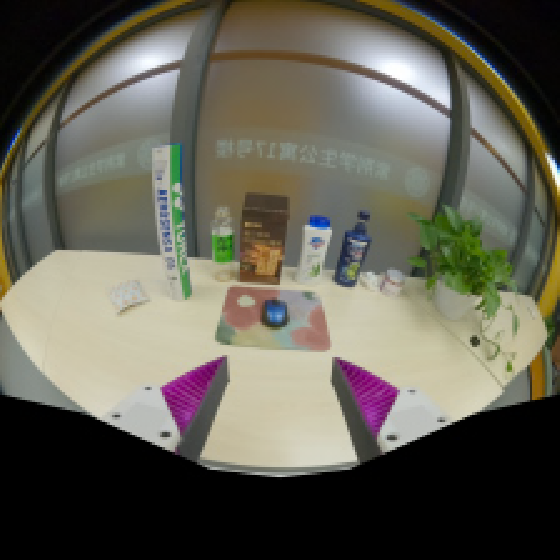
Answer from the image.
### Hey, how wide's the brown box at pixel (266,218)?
10.9 centimeters wide.

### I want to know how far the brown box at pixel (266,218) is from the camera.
I'd say 52.2 centimeters.

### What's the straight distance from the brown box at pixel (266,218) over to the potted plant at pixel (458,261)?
approx 57.2 centimeters

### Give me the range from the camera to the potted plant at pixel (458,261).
Its depth is about 48.2 centimeters.

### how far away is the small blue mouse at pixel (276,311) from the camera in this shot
49.2 centimeters.

